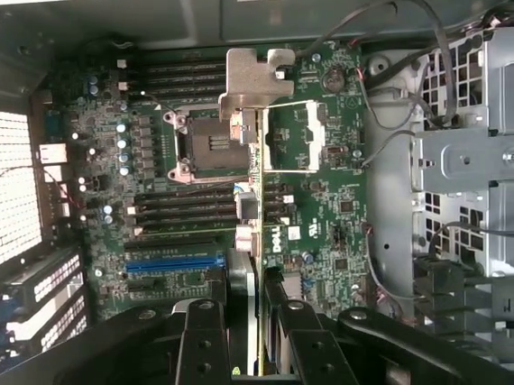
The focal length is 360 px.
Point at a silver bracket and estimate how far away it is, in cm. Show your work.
Pixel: (454, 160)
Opposite edges: (463, 129), (463, 190)
Span in the image = 190 - 129 = 61 px
Real span ≈ 4.7 cm
Distance from the camera = focal length · real span / span in the image = 360 · 4.7 / 61 = 27.7 cm
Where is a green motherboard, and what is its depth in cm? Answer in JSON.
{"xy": [158, 166], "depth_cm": 34.7}
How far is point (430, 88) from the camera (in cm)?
33.9
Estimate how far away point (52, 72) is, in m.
0.339
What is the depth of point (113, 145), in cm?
34.4
